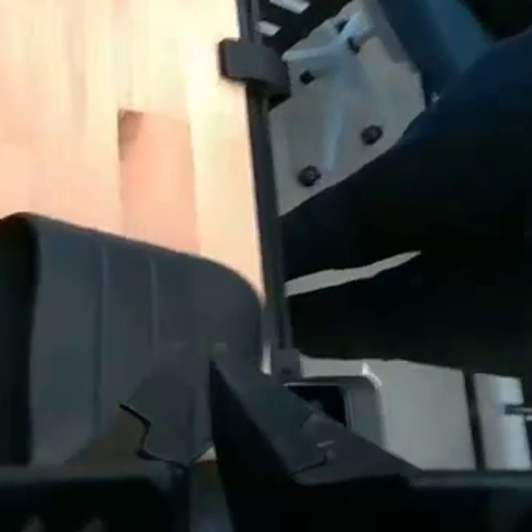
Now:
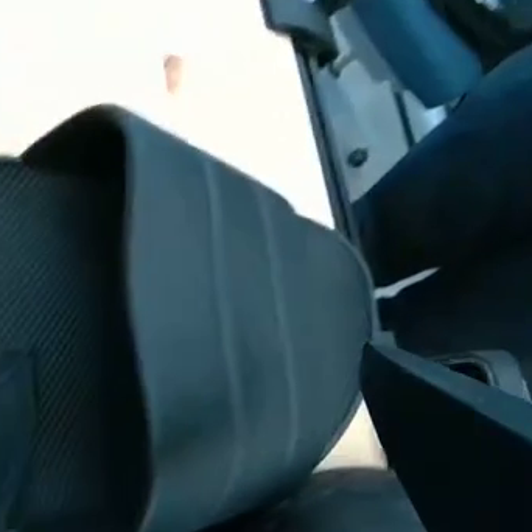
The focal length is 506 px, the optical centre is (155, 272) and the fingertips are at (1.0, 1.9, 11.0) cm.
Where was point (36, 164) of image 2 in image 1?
out of view
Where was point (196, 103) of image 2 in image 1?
[144, 154]
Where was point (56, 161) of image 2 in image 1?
out of view
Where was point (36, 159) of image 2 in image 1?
out of view
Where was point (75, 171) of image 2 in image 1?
[17, 247]
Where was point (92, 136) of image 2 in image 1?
[15, 230]
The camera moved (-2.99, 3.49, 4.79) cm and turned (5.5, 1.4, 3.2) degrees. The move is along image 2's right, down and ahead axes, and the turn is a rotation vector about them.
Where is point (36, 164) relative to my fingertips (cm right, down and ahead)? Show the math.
In image 1: out of view, so can't triangulate
Depth ≈ 12.9 cm
Right of the camera = (x - centre x) · depth / focal length = (36 - 155) · 12.9 / 506 = -3.0 cm
Down from the camera = (y - centre y) · depth / focal length = (164 - 272) · 12.9 / 506 = -2.8 cm
Offset = (right, down, depth) - fingertips = (-3.0, -2.8, 12.9) - (1.0, 1.9, 11.0) = (-4.0, -4.7, 1.9) cm
Is that point where the fingertips would close? no
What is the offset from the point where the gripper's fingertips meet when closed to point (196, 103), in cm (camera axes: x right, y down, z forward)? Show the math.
In image 1: (144, 154)
Lens distortion: small
Corrected for the turn = (144, 154) rotated by (-5.5, -1.4, -3.2) degrees = (127, 205)
Disparity in y = 205 - 103 = 102 px
Pixels from centre = 205 - 272 = -67 px
Depth = (focal length · move down - pixels from centre · move ahead) / disparity = (506 · 3.49 - (-67) · 4.79) / 102 = (1765.94 - (-320.93)) / 102 = 2086.87 / 102 = 20.5 cm
Right of the camera = (x - centre x) · depth / focal length = (196 - 155) · 20.5 / 506 = 1.7 cm
Down from the camera = (y - centre y) · depth / focal length = (103 - 272) · 20.5 / 506 = -6.8 cm
Offset = (right, down, depth) - fingertips = (1.7, -6.8, 20.5) - (1.0, 1.9, 11.0) = (0.7, -8.7, 9.5) cm
Is that point where the fingertips would close? no
